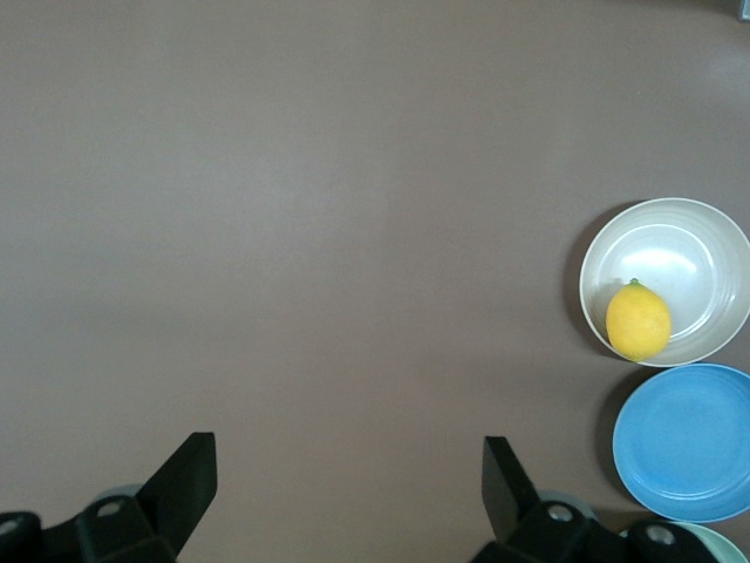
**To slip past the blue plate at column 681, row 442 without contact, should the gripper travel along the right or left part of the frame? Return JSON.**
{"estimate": "left"}

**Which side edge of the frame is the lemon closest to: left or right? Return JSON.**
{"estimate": "right"}

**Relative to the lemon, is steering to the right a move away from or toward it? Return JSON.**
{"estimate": "toward"}

